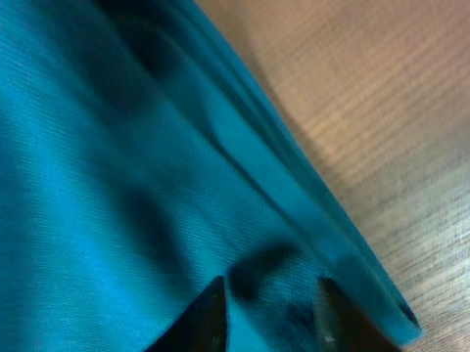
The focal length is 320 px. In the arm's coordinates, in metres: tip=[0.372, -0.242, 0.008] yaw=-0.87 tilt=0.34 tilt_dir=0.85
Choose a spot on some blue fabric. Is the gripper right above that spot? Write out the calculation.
Blue fabric: at (148, 190)
Where the gripper would land: (281, 269)
Error right in the image ≈ -0.048 m
Error up in the image ≈ 0.026 m
Image right, in the arm's axes = (cos(yaw), sin(yaw)) = (cos(-0.87), sin(-0.87)) = (0.645, -0.764)
Image up, in the arm's axes = (-sin(yaw), cos(yaw)) = (0.764, 0.645)
Move = error right × image right + error up × image up = -0.048 × (0.645, -0.764) + 0.026 × (0.764, 0.645) = (-0.011, 0.053) m
New position = tip + move = (0.372, -0.242) + (-0.011, 0.053) = (0.361, -0.189) m
Length of the move = √((-0.011)² + 0.053²) = 0.054 m
Lined up (within 0.02 m)? 0.054 ≥ 0.02, so no
